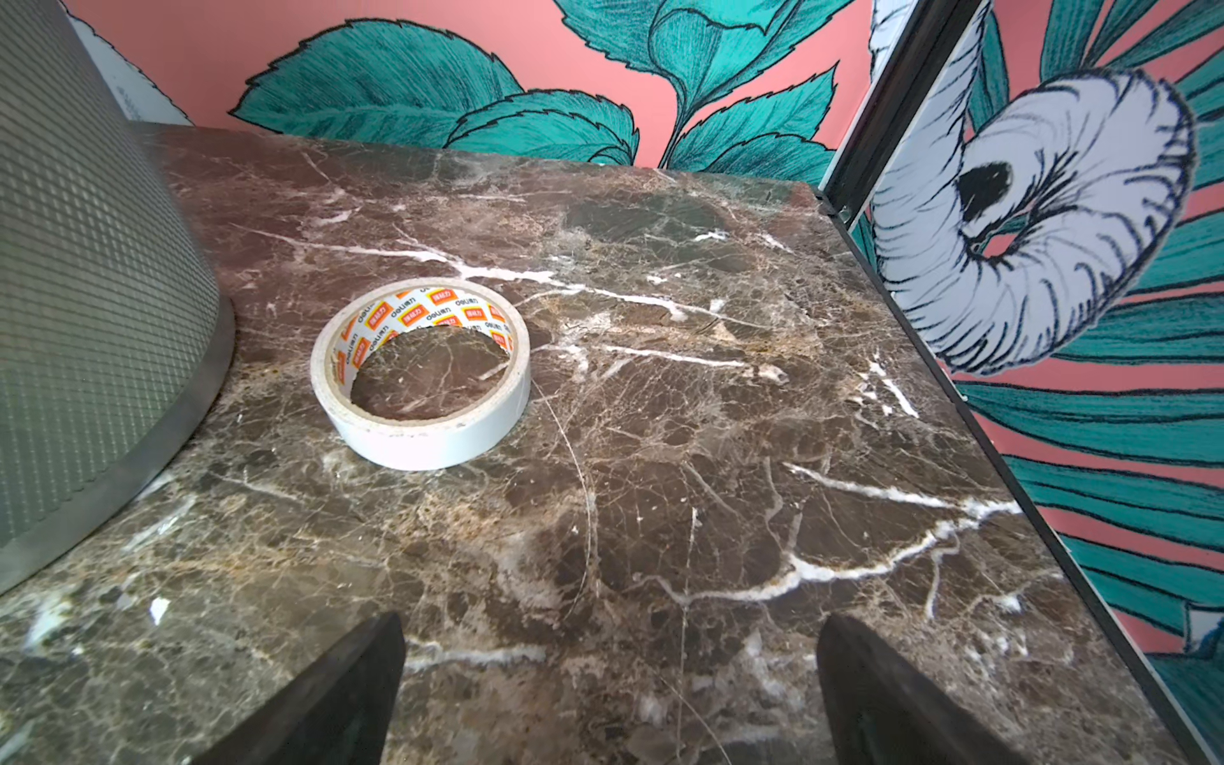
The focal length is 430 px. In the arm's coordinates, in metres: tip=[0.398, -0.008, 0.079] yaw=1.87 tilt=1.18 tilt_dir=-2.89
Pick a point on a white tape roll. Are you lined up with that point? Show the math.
White tape roll: pixel (418, 304)
Spot straight below the gripper: (580, 693)
Error right in the picture ≈ -0.089 m
Error up in the picture ≈ 0.154 m
Picture right, in the arm's axes = (cos(yaw), sin(yaw)) = (cos(1.87), sin(1.87)) = (-0.295, 0.956)
Picture up, in the arm's axes = (-sin(yaw), cos(yaw)) = (-0.956, -0.295)
Move = error right · picture right + error up · picture up = -0.089 · (-0.295, 0.956) + 0.154 · (-0.956, -0.295) = (-0.121, -0.131) m
Target = tip + move = (0.398, -0.008) + (-0.121, -0.131) = (0.277, -0.139) m
Length of the move = √((-0.121)² + (-0.131)²) = 0.178 m
Lined up (within 0.02 m)? 0.178 ≥ 0.02, so no
